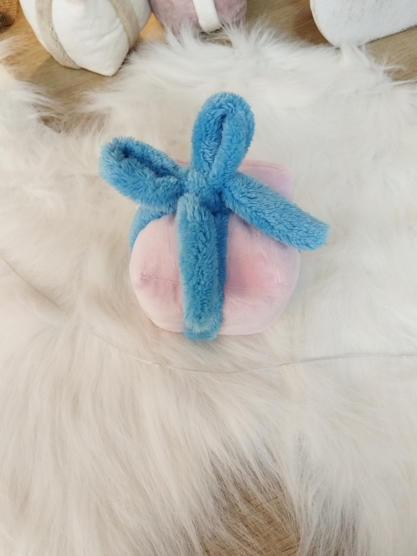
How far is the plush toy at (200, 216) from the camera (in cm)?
31.6
